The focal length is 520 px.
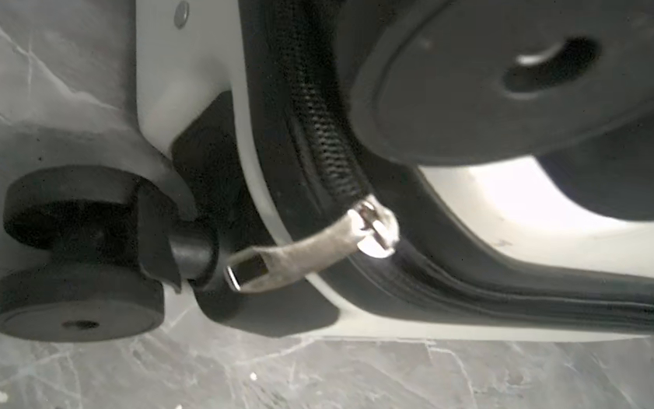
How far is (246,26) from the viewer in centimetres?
15.8

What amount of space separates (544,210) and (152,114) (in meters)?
0.160

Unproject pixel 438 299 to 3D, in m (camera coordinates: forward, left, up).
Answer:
(0.161, -0.030, -0.025)

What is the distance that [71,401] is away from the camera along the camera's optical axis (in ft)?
0.615

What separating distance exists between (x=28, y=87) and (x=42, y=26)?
34 mm

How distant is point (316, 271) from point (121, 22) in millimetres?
188

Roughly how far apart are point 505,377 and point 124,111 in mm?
284

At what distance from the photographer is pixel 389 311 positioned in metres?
0.160

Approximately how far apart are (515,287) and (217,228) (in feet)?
0.325

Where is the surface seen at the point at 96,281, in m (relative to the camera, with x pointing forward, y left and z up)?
(0.158, 0.074, -0.023)

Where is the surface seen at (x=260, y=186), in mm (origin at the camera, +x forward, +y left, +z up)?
(148, 20, 5)

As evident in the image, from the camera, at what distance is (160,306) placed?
0.574 feet

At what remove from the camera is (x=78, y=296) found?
0.155m

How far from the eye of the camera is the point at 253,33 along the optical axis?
15.4 cm

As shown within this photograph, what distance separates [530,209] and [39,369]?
171 millimetres

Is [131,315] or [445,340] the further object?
[445,340]

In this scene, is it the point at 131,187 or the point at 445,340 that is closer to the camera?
the point at 131,187

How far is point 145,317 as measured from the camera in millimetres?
175

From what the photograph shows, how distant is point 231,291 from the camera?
19.2cm

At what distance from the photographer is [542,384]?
1.291ft
